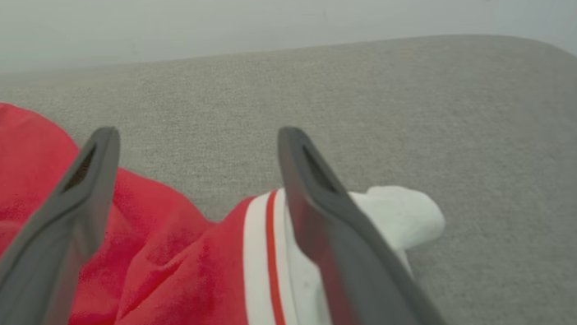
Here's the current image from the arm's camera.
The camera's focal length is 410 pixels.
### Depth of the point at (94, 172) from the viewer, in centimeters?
The point at (94, 172) is at a depth of 8 centimeters.

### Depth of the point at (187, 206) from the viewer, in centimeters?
The point at (187, 206) is at a depth of 21 centimeters.

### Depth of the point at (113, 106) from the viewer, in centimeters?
The point at (113, 106) is at a depth of 32 centimeters.

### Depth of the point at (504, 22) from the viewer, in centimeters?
The point at (504, 22) is at a depth of 59 centimeters.

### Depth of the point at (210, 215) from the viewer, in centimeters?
The point at (210, 215) is at a depth of 24 centimeters.

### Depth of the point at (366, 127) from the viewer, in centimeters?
The point at (366, 127) is at a depth of 30 centimeters.

